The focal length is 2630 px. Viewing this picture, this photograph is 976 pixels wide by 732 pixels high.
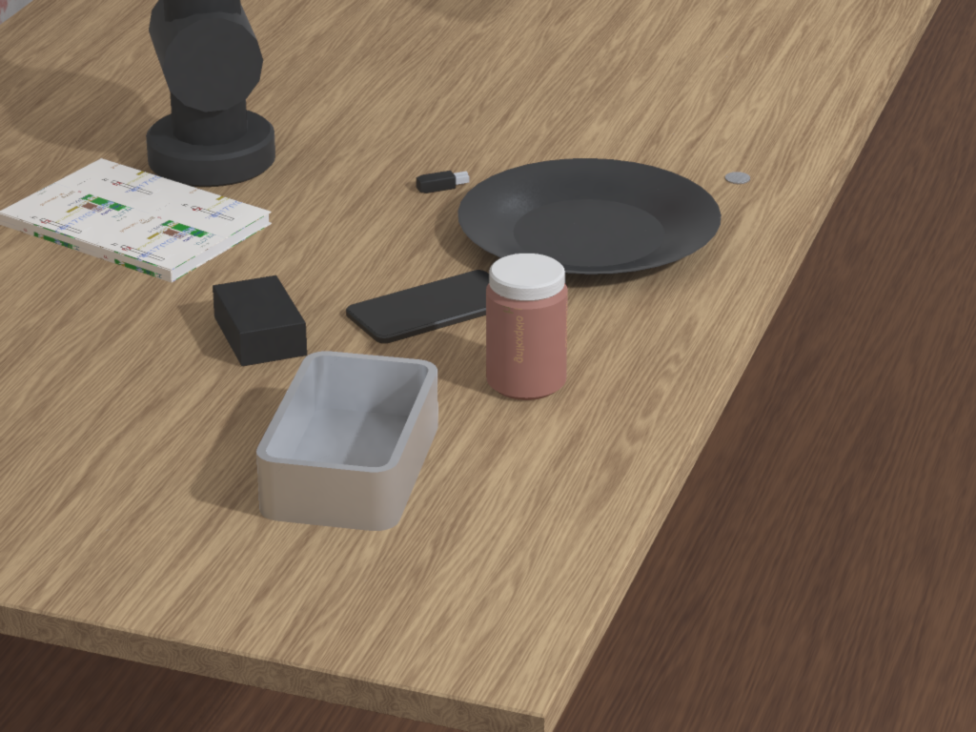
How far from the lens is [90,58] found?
9.668 ft

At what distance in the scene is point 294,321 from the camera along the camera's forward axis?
2.33 meters

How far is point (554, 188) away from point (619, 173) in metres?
0.07

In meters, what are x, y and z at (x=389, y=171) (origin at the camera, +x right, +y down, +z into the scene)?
(-0.101, -0.199, 2.687)

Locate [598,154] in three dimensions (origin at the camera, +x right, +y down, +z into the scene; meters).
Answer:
(0.114, -0.218, 2.720)

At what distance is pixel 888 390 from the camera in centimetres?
376.0

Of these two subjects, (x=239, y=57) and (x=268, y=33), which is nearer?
(x=239, y=57)

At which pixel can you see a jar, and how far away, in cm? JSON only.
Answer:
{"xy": [526, 326], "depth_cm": 223.7}

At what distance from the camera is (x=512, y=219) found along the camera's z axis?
2576 mm

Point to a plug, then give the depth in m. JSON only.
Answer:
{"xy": [440, 181], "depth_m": 2.638}

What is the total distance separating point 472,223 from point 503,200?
7.2 centimetres

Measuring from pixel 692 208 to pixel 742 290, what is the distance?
148 millimetres

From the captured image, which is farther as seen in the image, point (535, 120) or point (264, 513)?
point (535, 120)

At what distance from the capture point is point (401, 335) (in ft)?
7.78

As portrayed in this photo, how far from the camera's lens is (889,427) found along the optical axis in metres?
3.67

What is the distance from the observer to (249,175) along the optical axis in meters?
2.66

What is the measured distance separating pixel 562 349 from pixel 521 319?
2.21 inches

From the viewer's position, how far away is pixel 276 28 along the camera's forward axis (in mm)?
3024

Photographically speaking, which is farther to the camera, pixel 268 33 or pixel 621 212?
pixel 268 33
